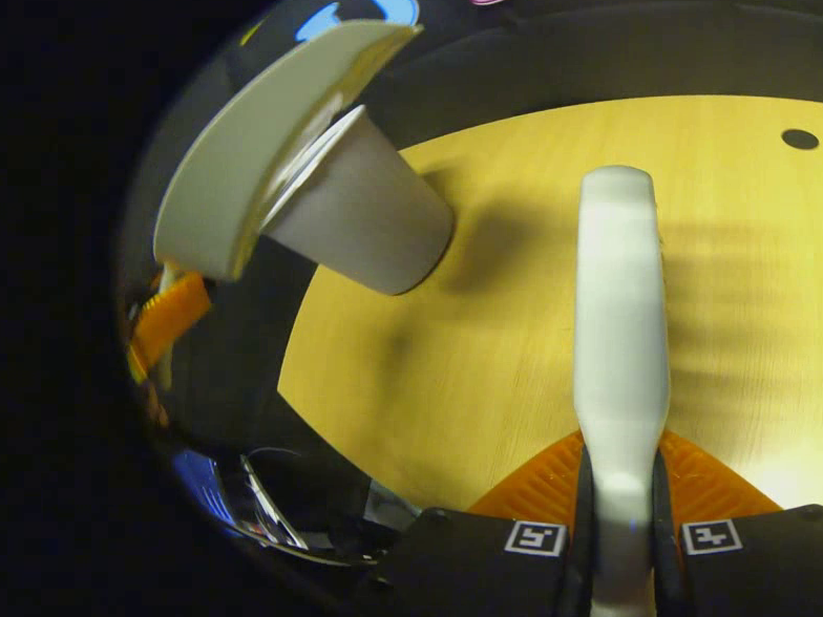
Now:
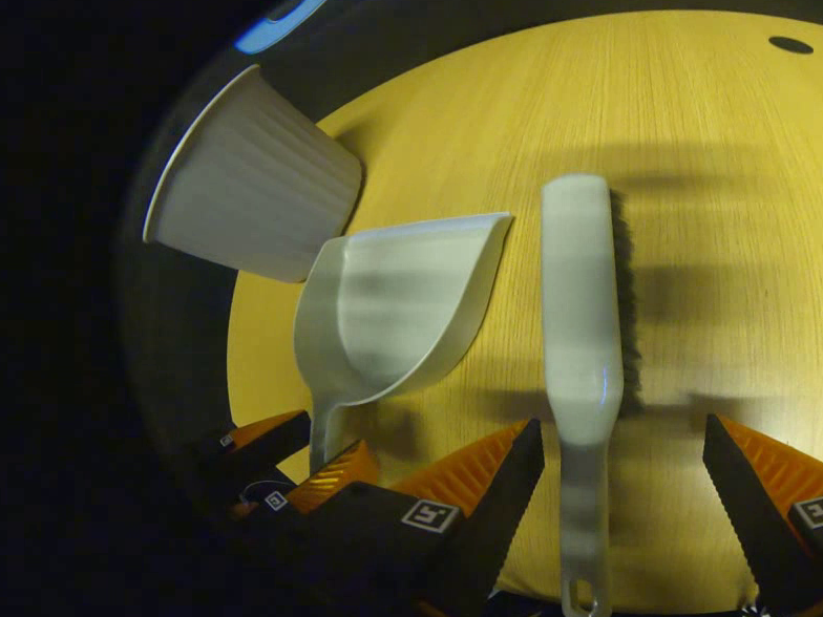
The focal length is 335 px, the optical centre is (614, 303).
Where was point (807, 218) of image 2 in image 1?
[792, 284]
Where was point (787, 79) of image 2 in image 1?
[793, 172]
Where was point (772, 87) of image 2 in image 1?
[789, 183]
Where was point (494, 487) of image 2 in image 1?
on the gripper
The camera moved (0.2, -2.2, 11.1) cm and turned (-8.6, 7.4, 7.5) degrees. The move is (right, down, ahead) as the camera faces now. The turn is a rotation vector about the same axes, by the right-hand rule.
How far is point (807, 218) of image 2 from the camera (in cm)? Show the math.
Same point in image 1: (792, 284)
Lens distortion: too large to triangulate
Depth by eye ≈ 17.2 cm
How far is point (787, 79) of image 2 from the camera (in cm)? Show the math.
Same point in image 1: (793, 172)
Lens distortion: too large to triangulate
Depth by eye ≈ 19.3 cm
